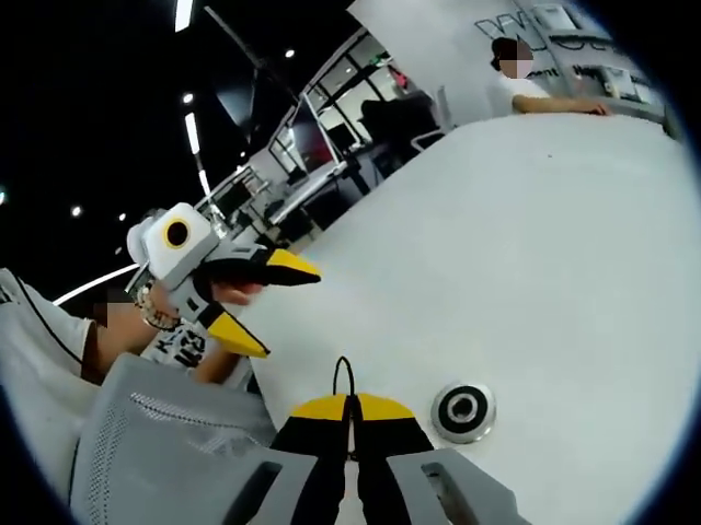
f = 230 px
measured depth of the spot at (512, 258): 0.6ft
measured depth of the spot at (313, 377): 0.7ft
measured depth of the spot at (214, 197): 12.9ft
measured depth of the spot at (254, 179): 13.6ft
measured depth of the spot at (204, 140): 8.7ft
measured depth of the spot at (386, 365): 0.6ft
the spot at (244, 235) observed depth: 11.2ft
